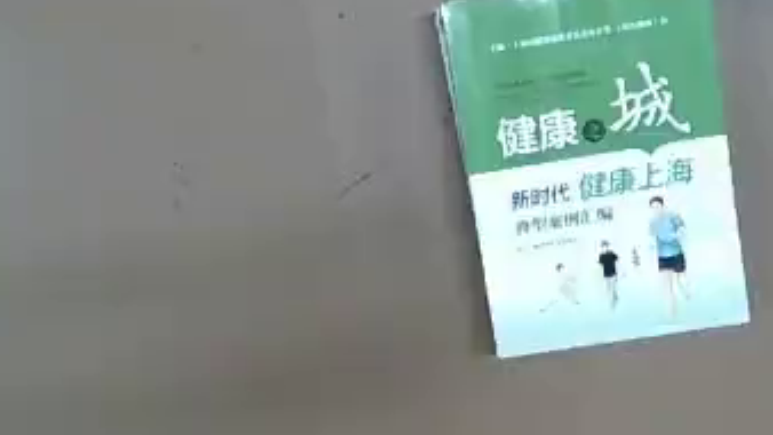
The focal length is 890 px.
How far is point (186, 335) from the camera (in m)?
0.640
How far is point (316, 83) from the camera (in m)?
0.614
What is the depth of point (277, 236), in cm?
63.0
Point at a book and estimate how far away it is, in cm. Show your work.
Location: (586, 83)
Endpoints: (467, 178), (725, 140)
Size in the image = √((725 - 467)² + (178 - 140)²) = 261 px
Actual size ≈ 17.2 cm
Distance from the camera = focal length · actual size / size in the image = 890 · 17.2 / 261 = 58.7 cm
